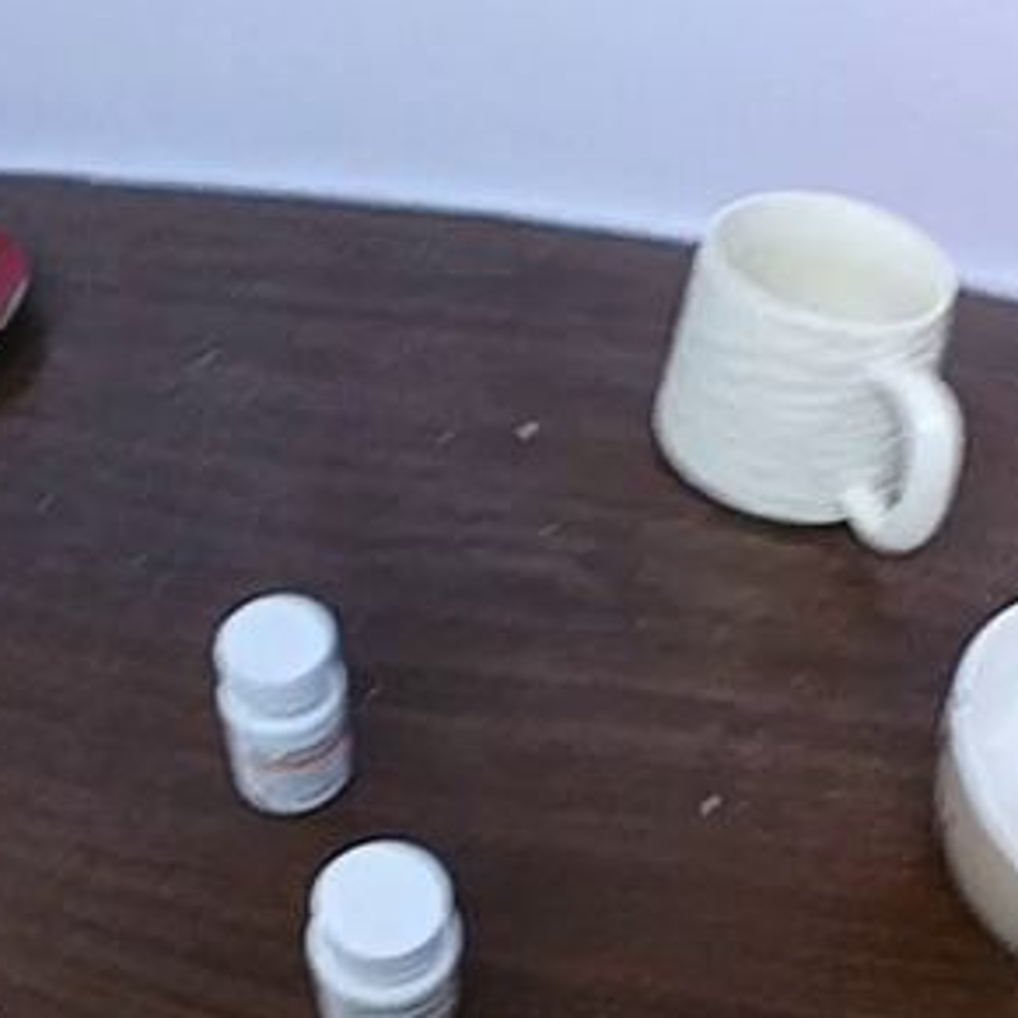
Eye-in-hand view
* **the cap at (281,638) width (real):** 1.2 inches
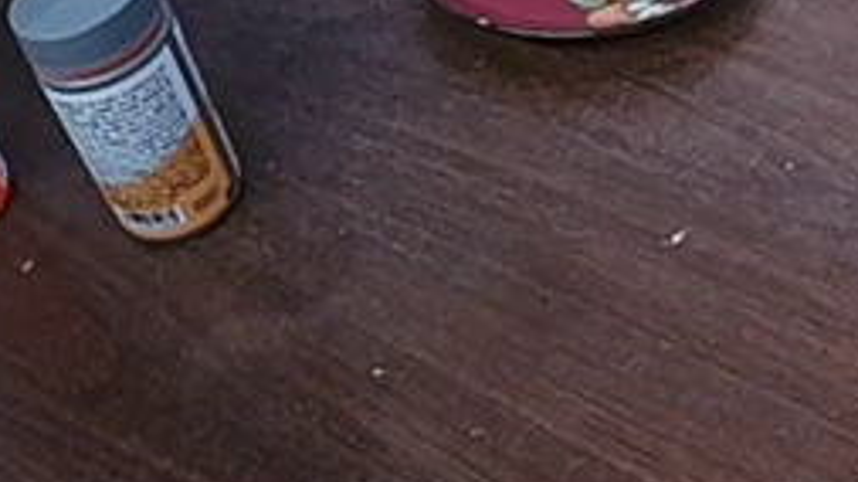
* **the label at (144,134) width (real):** 1.9 inches
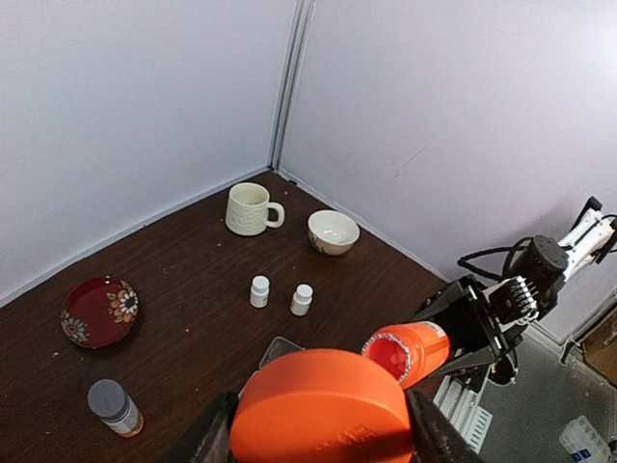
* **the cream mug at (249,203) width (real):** 5.1 inches
